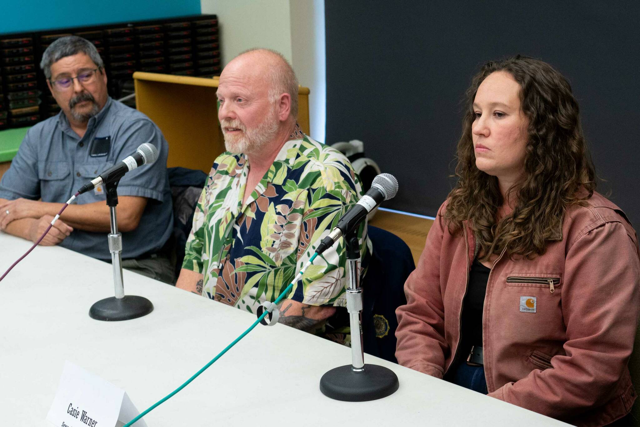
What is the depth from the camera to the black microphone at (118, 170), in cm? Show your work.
Edges: (74, 195), (158, 153)
Actual span across the line of sight: about 21.3 cm
Span in the image = sqrt((158 - 74)^2 + (195 - 153)^2) = 94 px
Focal length: about 660 px
Distance from the camera = focal length * actual span / span in the image = 660 * 21.3 / 94 = 149.6 cm
